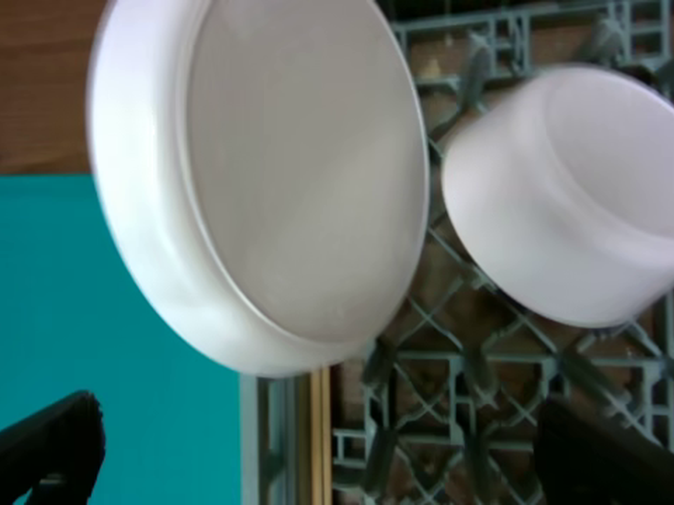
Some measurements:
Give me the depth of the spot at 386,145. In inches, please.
9 in
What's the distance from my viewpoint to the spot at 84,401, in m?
0.09 m
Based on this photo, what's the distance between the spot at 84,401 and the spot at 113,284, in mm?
286 mm
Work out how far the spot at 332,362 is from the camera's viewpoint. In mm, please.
187 mm
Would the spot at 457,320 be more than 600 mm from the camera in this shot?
no
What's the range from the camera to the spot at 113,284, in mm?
345 mm
